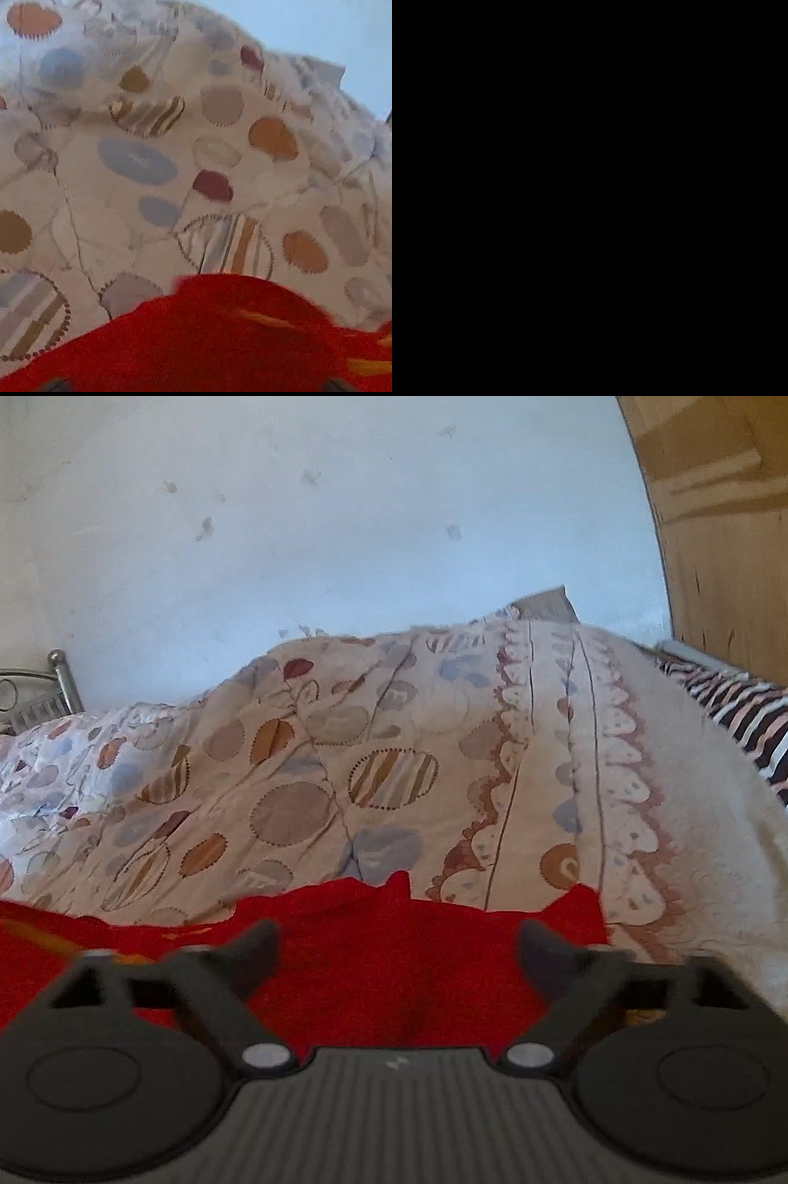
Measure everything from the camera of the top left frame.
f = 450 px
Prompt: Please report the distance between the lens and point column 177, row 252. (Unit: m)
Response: 0.324 m

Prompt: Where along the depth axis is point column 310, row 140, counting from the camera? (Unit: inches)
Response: 21.8 in

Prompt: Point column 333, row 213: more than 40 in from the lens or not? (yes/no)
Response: no

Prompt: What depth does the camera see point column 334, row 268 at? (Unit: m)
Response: 0.386 m

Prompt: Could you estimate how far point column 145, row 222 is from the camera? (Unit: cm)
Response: 33.7 cm

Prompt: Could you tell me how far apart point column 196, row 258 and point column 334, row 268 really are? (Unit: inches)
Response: 5.5 in

